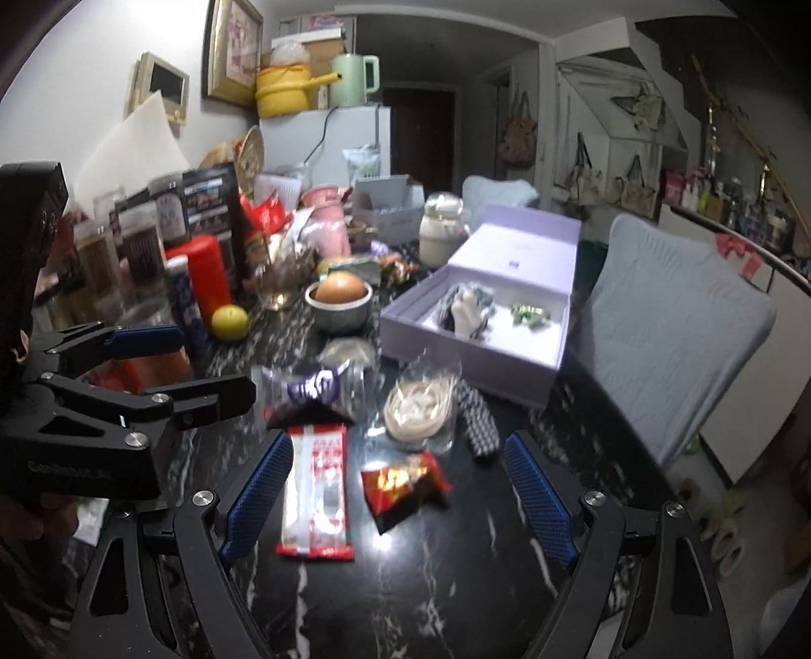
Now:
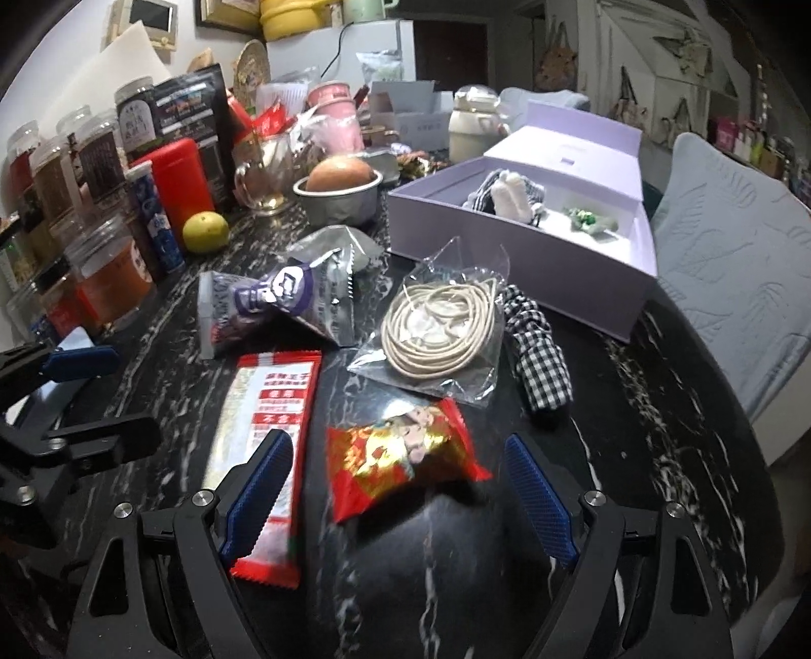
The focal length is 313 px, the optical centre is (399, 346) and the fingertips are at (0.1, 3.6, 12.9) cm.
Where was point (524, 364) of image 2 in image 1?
[470, 430]
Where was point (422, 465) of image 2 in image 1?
[417, 484]
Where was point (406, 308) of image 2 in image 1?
[398, 399]
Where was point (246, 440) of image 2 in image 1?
[309, 480]
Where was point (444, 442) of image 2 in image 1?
[428, 473]
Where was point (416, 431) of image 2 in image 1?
[412, 467]
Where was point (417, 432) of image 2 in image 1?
[413, 467]
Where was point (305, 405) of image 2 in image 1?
[342, 459]
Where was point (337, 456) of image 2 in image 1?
[372, 482]
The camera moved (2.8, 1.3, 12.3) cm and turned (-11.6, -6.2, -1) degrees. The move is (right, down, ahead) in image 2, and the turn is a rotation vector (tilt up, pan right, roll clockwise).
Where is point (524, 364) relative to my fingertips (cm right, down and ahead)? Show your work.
In image 1: (470, 430)
Lens distortion: too large to triangulate
Estimated depth ≈ 15.8 cm
Right of the camera ≈ 6.7 cm
Down from the camera ≈ 1.0 cm
From the fingertips = (right, down, depth) - fingertips = (6.7, 1.0, 15.8) - (0.1, 3.6, 12.9) = (6.6, -2.6, 2.9) cm
Would the fingertips close on that exact spot? no
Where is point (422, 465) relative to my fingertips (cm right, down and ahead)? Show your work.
In image 1: (417, 484)
Lens distortion: too large to triangulate
Estimated depth ≈ 11.5 cm
Right of the camera ≈ 0.9 cm
Down from the camera ≈ 4.6 cm
From the fingertips = (right, down, depth) - fingertips = (0.9, 4.6, 11.5) - (0.1, 3.6, 12.9) = (0.8, 1.0, -1.4) cm
Would the fingertips close on that exact spot? yes
